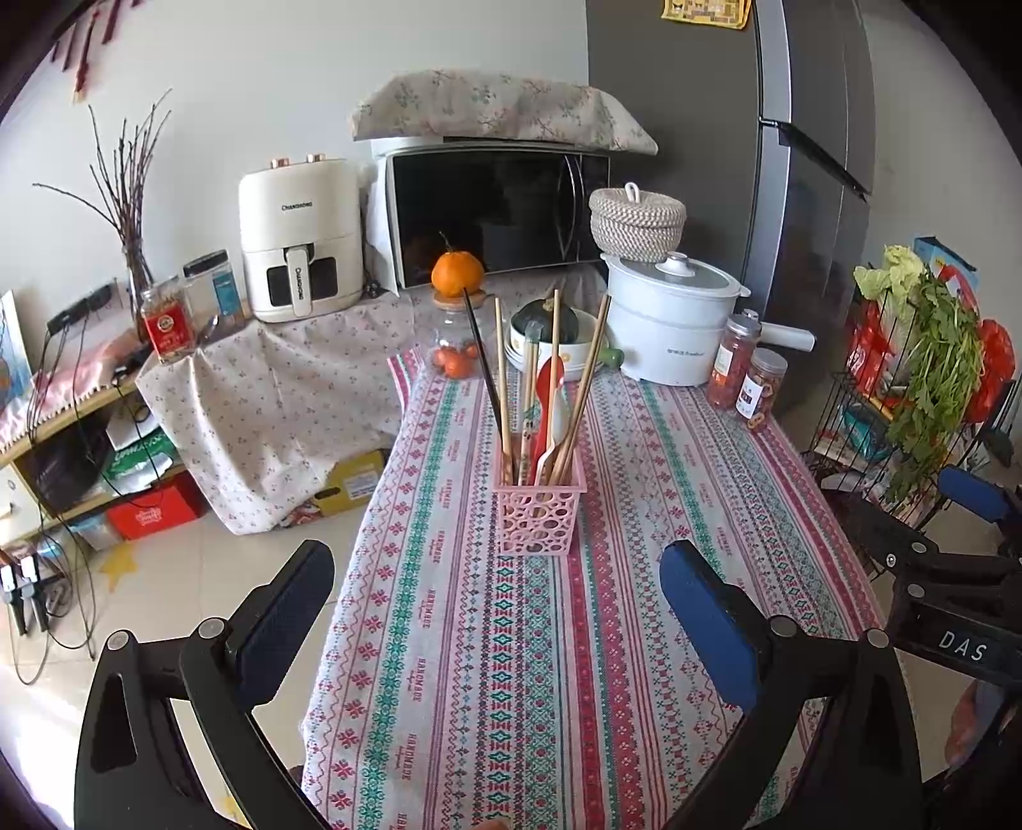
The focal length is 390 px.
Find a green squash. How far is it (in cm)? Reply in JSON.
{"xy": [541, 309], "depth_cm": 60.2}
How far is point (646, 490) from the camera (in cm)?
44.8
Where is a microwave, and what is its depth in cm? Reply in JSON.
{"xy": [512, 203], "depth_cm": 65.5}
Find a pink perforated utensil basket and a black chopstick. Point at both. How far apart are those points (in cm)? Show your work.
Pink perforated utensil basket: at (534, 517), depth ~ 34.6 cm
Black chopstick: at (495, 401), depth ~ 35.6 cm
Offset in the image plane ~ 11.0 cm
Depth offset = 35.6 - 34.6 = 1.0 cm
Straight-line distance = sqrt(offset in the image plane**2 + depth offset**2) = sqrt(11.0**2 + 1.0**2) = 11.0 cm
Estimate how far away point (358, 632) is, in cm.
30.7
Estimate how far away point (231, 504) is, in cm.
67.0
